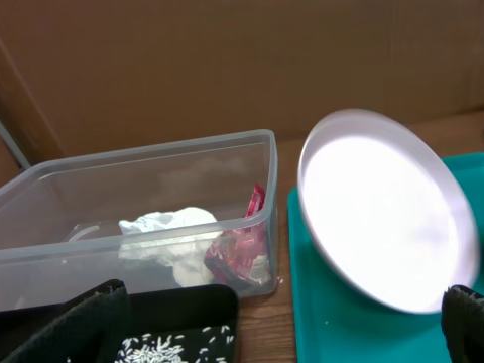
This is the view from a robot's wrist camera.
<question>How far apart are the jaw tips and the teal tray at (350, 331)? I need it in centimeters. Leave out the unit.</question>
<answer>19.4</answer>
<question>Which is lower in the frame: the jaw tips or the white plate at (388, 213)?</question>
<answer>the jaw tips</answer>
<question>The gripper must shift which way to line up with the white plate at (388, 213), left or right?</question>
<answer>right</answer>
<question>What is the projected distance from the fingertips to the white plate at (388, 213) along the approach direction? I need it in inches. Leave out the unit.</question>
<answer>6.8</answer>
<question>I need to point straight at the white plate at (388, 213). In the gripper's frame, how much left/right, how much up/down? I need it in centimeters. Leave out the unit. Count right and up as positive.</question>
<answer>(8.8, -7.6)</answer>
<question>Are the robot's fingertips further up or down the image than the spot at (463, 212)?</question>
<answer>down</answer>
